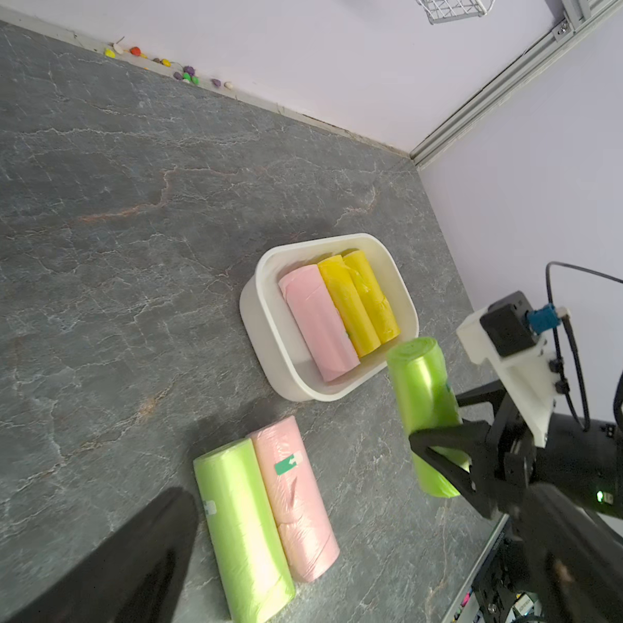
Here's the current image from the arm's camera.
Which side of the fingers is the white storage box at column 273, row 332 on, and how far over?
7.8 cm left.
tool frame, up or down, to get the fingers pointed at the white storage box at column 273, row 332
Down.
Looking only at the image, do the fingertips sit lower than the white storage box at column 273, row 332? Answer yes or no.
Yes.
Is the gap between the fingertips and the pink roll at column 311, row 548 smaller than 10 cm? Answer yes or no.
No.
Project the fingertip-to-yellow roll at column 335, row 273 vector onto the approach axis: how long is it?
About 34.6 cm.
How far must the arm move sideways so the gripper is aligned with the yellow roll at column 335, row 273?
1.9 cm left.
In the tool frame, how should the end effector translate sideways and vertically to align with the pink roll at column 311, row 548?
3.5 cm left / 23.2 cm down.
